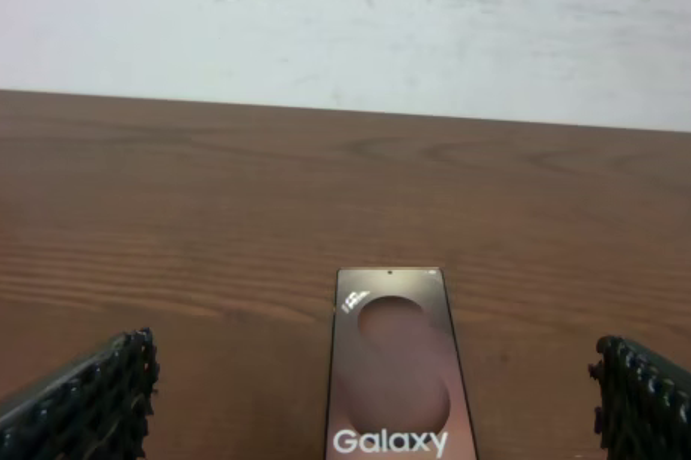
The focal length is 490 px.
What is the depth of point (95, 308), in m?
0.317
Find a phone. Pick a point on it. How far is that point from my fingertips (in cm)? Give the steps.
Where the fingertips would meet: pixel (383, 362), depth ≈ 9.5 cm
Phone: pixel (396, 383), depth ≈ 27.4 cm
Forward = object depth - fingertip depth = 27.4 - 9.5 = 17.9 cm
Right of the fingertips ≈ 0.5 cm
Down from the fingertips ≈ 7.5 cm
Total distance = √(forward² + right² + down²) = √(17.9² + 0.5² + 7.5²) = 19.4 cm
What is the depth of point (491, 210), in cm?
44.5
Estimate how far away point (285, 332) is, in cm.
31.1
